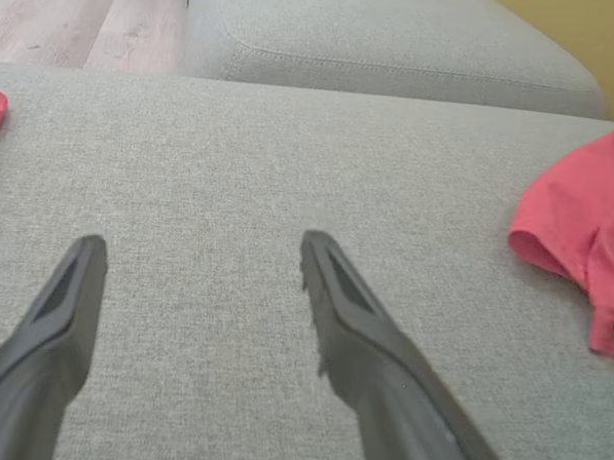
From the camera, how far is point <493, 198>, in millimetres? 340 mm
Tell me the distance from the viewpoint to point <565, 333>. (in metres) 0.263 m
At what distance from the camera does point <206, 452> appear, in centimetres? 17.7 cm
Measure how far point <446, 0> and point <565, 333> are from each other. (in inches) 30.1 in
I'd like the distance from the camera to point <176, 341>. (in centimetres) 20.4 cm
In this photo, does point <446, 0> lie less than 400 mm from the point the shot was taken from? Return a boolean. false
